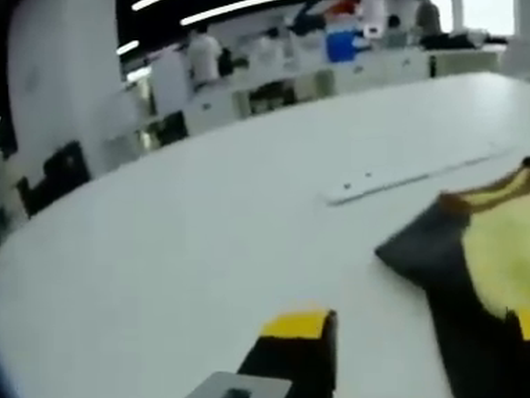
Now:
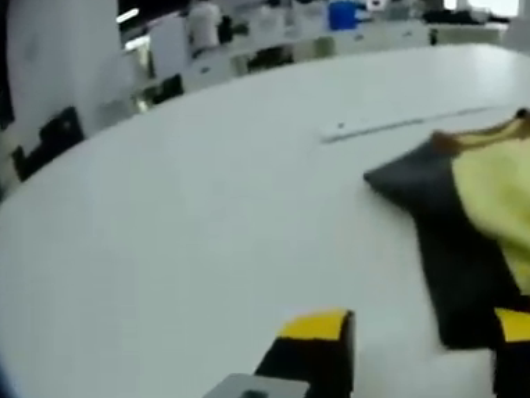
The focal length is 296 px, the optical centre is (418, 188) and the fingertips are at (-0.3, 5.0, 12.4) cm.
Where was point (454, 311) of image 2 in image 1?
[472, 397]
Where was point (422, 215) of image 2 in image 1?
[435, 297]
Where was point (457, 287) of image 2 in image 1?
[473, 375]
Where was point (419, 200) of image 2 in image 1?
[431, 276]
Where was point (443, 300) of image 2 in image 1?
[459, 383]
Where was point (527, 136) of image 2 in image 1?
out of view
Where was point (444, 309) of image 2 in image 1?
[462, 395]
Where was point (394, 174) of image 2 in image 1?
[405, 246]
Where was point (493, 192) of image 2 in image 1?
[503, 265]
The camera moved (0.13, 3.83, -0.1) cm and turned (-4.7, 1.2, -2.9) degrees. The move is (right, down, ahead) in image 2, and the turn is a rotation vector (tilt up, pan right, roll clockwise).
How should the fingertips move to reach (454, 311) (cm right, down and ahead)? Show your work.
Same point in image 1: (472, 397)
Lens distortion: too large to triangulate
Depth by eye ≈ 13.5 cm
Right of the camera ≈ 1.7 cm
Down from the camera ≈ 6.0 cm
Offset = (right, down, depth) − fingertips = (1.7, 6.0, 13.5) − (-0.3, 5.0, 12.4) = (2.0, 1.0, 1.1) cm
Between the fingers? maybe
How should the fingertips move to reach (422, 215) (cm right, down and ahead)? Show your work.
Same point in image 1: (435, 297)
Lens distortion: small
With the camera's turn undone = (435, 297) rotated by (4.7, -1.2, 2.9) degrees = (424, 271)
Disparity in y = 271 − 215 = 56 px
Pixels from centre = 271 − 188 = 83 px
Depth = (focal length × move down − pixels from centre × move ahead) ÷ disparity = (296 × 3.83 − 83 × (-0.1)) ÷ 56 = (1133.68 − (-8.3)) ÷ 56 = 1141.98 ÷ 56 = 20.4 cm
Right of the camera = (x − centre x) × depth ÷ focal length = (422 − 418) × 20.4 ÷ 296 = 0.3 cm
Down from the camera = (y − centre y) × depth ÷ focal length = (215 − 188) × 20.4 ÷ 296 = 1.9 cm
Offset = (right, down, depth) − fingertips = (0.3, 1.9, 20.4) − (-0.3, 5.0, 12.4) = (0.6, -3.1, 8.0) cm
Between the fingers? no
